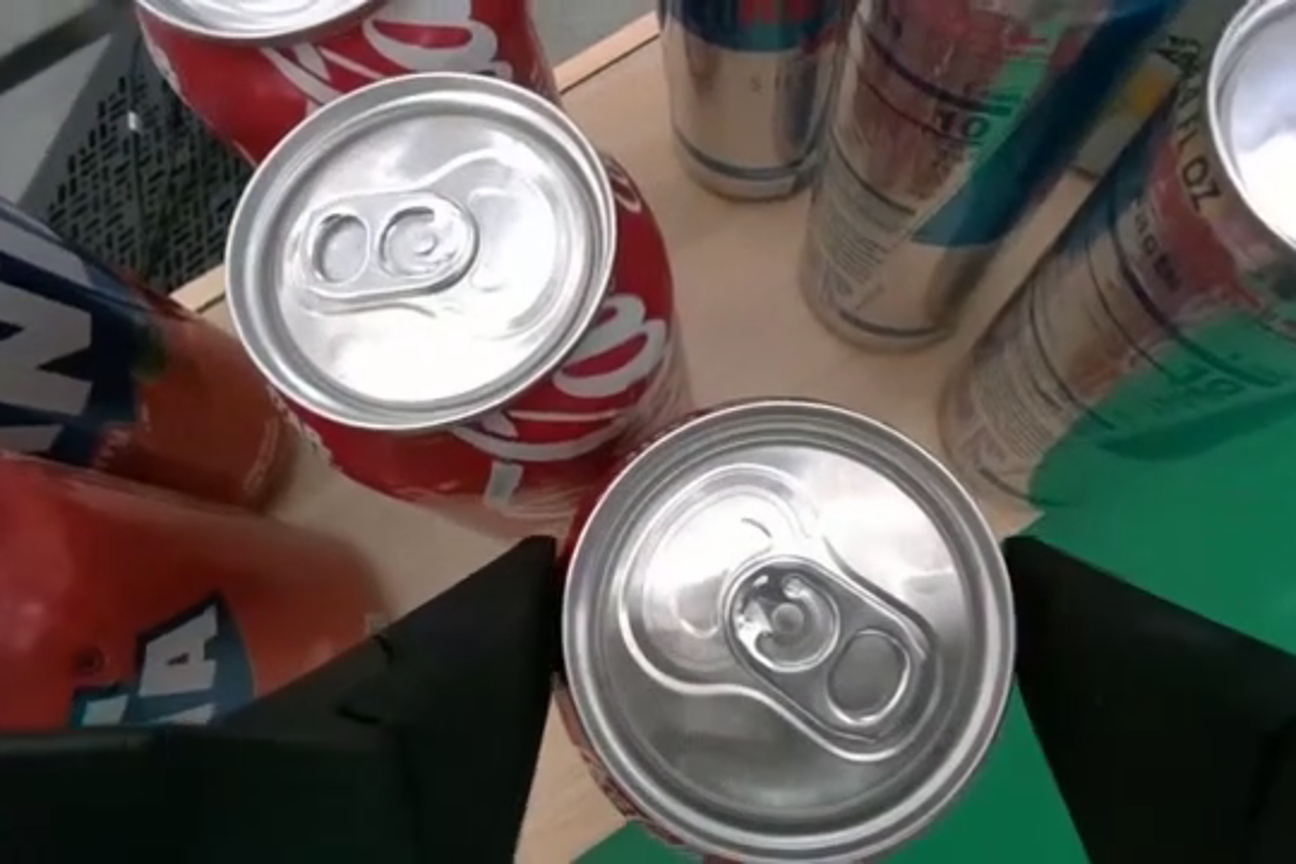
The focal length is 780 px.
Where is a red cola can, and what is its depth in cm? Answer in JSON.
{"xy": [450, 272], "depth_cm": 10.4}
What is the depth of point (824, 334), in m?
0.230
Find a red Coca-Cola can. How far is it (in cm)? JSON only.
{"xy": [258, 61], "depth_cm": 11.9}
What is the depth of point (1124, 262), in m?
0.118
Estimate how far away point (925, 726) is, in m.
0.088
